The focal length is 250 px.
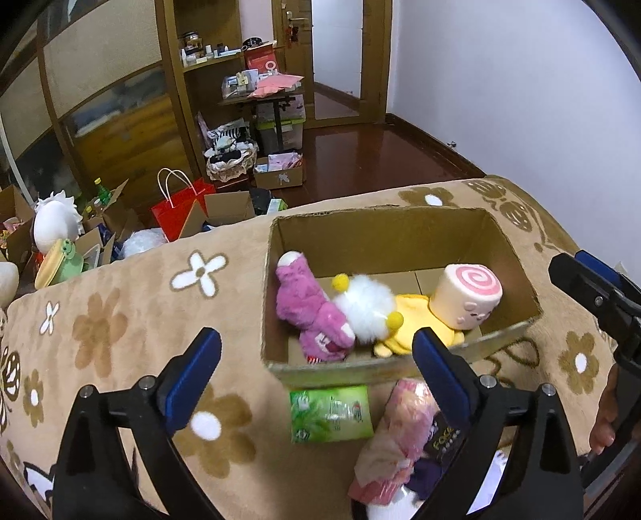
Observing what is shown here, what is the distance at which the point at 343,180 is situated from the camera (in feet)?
4.263

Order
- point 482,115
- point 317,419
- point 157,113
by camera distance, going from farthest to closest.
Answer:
point 482,115 > point 157,113 > point 317,419

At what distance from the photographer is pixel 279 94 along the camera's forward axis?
86.8 centimetres

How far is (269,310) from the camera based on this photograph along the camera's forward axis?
0.184m

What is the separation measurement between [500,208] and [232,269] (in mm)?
517

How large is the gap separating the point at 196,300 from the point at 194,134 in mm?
1028

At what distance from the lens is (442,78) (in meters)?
1.154

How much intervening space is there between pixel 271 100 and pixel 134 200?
939 millimetres

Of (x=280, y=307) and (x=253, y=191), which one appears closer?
(x=280, y=307)

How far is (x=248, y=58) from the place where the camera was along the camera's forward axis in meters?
1.073

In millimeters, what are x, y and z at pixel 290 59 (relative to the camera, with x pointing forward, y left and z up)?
(1271, 183, 1384)

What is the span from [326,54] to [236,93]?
0.972 metres

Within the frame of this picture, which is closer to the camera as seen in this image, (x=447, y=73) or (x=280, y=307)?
(x=280, y=307)

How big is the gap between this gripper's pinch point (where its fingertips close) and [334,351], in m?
0.094

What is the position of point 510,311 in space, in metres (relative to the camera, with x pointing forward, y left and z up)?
(0.195, -0.201, -0.052)

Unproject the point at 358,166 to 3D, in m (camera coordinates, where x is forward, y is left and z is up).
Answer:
(1.406, -0.247, 0.575)

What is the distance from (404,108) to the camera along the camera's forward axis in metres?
1.667

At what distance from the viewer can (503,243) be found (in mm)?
209

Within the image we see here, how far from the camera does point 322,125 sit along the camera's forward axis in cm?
178.1

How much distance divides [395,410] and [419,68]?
202.4 centimetres

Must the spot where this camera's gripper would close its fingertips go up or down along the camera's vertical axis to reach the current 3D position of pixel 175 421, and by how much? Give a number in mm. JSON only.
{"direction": "down", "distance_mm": 18}

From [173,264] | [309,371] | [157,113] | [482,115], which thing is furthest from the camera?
[482,115]

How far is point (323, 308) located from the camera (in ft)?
0.682

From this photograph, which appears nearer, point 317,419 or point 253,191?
point 317,419

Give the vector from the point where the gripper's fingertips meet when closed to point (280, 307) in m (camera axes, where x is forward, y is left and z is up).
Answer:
(0.077, 0.031, -0.005)

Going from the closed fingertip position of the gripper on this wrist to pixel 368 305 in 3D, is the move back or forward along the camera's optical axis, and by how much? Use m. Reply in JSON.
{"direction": "forward", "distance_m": 0.074}

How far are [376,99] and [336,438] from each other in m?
2.209
